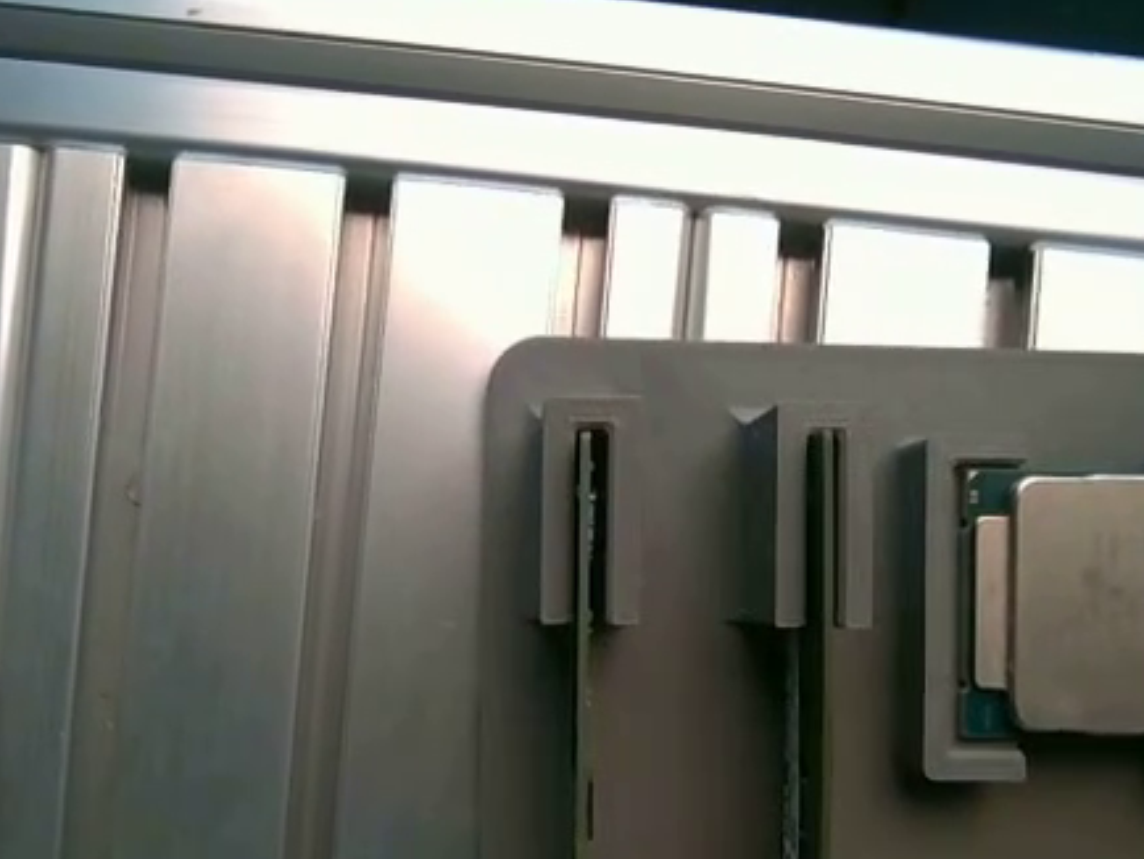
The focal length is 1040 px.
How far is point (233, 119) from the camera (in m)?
0.188
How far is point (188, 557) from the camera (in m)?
0.187
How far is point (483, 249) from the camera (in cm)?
18.9
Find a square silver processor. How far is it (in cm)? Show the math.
Location: (1121, 617)
Edges: (1122, 478), (1122, 733)
Size in pixels = 733 - 478 = 255 px
Real size ≈ 4.2 cm
Depth = focal length × real size / size in pixels = 1040 × 4.2 / 255 = 17.1 cm
